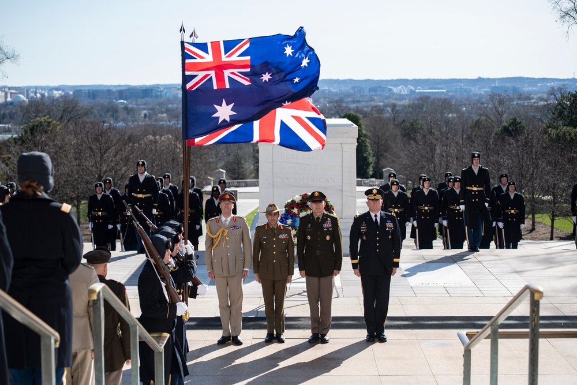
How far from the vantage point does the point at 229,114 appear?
801 centimetres

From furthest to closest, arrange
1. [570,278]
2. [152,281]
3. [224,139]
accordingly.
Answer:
1. [570,278]
2. [224,139]
3. [152,281]

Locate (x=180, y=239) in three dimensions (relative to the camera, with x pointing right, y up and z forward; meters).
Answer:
(-0.94, -0.41, 6.12)

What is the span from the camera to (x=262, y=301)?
9.91m

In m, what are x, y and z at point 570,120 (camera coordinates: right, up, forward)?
(13.91, 3.52, 34.72)

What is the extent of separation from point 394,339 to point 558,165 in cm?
2203

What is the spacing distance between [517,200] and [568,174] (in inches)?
562

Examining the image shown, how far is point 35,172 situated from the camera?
13.6 ft

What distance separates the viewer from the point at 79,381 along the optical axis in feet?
16.8

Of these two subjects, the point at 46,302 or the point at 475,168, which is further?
the point at 475,168

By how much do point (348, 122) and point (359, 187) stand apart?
26.5 metres

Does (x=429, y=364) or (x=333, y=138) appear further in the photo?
(x=333, y=138)

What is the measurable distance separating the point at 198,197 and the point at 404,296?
20.4 feet

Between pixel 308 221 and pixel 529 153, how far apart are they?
76.6ft

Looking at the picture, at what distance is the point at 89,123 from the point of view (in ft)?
126

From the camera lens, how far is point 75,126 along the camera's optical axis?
37375mm

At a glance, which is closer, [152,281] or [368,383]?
[152,281]

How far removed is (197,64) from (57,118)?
47.0 m

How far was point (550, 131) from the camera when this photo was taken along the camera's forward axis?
1217 inches

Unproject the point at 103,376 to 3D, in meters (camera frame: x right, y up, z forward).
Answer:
(-1.09, -1.08, 4.14)

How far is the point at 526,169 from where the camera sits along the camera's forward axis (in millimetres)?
28500

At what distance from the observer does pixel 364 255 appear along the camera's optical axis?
819 cm

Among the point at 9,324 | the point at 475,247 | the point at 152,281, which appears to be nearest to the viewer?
the point at 9,324
